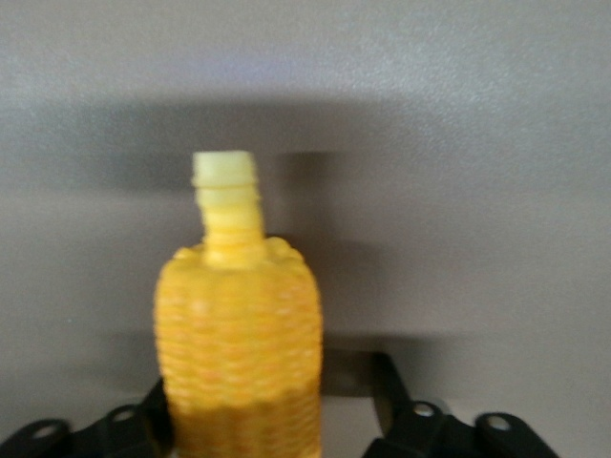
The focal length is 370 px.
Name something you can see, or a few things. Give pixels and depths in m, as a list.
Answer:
- cob [240, 354]: 0.100 m

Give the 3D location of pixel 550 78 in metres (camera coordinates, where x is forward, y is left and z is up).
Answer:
(0.113, -0.075, 0.047)

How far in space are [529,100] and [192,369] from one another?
0.130 metres

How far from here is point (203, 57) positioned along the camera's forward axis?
118 millimetres

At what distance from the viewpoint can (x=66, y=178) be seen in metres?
0.133

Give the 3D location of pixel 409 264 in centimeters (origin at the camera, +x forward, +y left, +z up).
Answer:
(13.3, -3.7, -1.2)

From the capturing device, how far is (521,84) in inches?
4.49

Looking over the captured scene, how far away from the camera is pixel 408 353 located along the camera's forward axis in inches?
5.67

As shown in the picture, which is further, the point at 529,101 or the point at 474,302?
the point at 474,302

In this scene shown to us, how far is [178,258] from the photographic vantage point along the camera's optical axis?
0.113m

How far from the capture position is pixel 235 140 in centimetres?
12.5

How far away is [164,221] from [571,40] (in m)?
0.144

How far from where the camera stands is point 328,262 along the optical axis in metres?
0.136

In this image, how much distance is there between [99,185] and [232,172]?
6.0 centimetres

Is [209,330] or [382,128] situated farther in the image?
[382,128]

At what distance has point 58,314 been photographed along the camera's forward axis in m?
0.149

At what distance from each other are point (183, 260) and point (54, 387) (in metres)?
0.107
